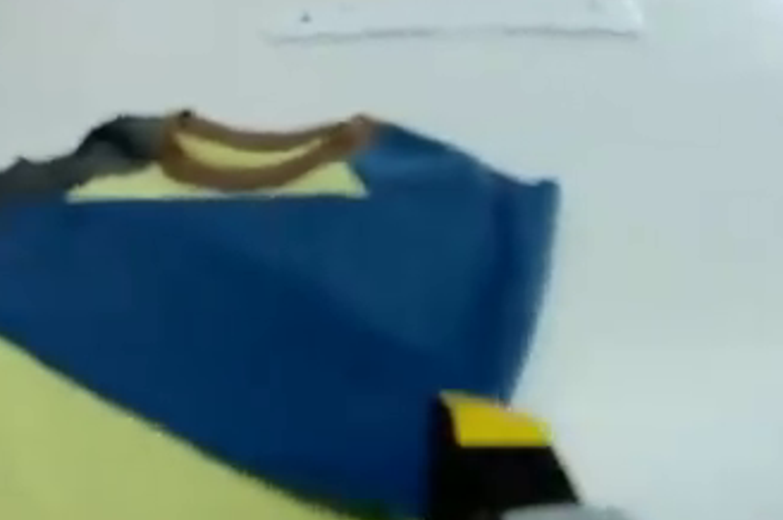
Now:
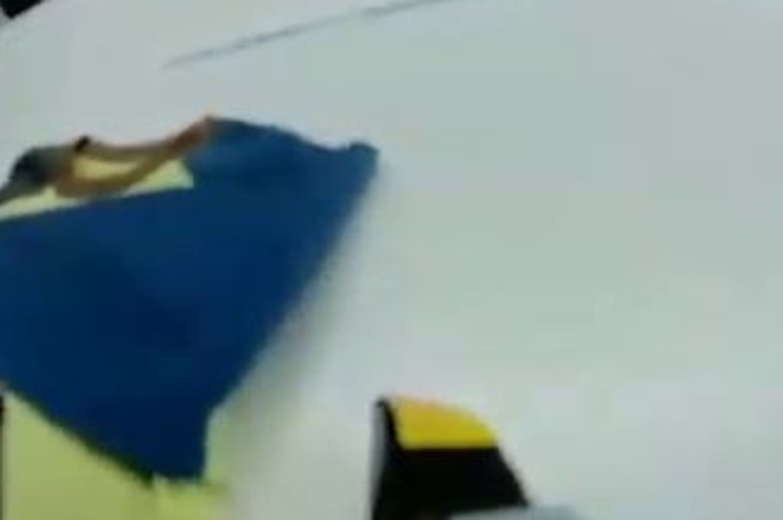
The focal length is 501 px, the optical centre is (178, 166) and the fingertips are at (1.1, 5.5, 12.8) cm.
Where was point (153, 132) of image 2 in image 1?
[282, 121]
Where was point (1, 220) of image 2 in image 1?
[94, 201]
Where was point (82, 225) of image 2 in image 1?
[219, 223]
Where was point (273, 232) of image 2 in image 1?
[473, 265]
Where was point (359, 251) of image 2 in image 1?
[553, 293]
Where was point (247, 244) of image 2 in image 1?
[454, 276]
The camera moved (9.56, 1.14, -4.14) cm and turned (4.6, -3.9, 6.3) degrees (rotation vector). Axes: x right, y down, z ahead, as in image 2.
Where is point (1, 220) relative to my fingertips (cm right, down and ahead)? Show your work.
Match in image 1: (94, 201)
Lens distortion: small
Without the rotation = (94, 201) rotated by (-4.6, 3.9, -6.3) degrees = (135, 248)
Parallax in x = 135 - 1 = 134 px
Pixels from centre = 135 - 178 = -43 px
Depth = (focal length * move right - pixels from centre * move ahead) / parallax = (501 * 9.56 - (-43) * (-4.14)) / 134 = (4789.56 - 178.02) / 134 = 4611.54 / 134 = 34.4 cm
Right of the camera ≈ -12.8 cm
Down from the camera ≈ 3.9 cm
Offset = (right, down, depth) - fingertips = (-12.8, 3.9, 34.4) - (1.1, 5.5, 12.8) = (-13.9, -1.6, 21.6) cm
Between the fingers? no
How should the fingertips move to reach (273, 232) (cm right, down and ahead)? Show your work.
Match in image 1: (473, 265)
Lens distortion: too large to triangulate
Estimated depth ≈ 20.1 cm
Right of the camera = (x - centre x) * depth / focal length = (273 - 178) * 20.1 / 501 = 3.8 cm
Down from the camera = (y - centre y) * depth / focal length = (232 - 166) * 20.1 / 501 = 2.6 cm
Offset = (right, down, depth) - fingertips = (3.8, 2.6, 20.1) - (1.1, 5.5, 12.8) = (2.7, -2.9, 7.3) cm
Between the fingers? no
